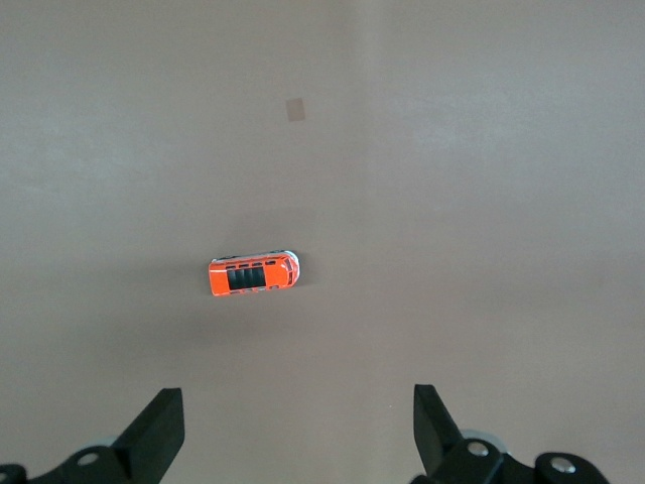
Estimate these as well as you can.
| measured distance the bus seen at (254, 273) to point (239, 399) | 0.229 m |
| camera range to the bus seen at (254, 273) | 0.530 m |
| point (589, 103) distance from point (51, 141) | 0.756 m |
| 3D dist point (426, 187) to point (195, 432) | 0.530 m |
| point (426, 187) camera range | 0.560 m |
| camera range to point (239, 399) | 0.619 m |
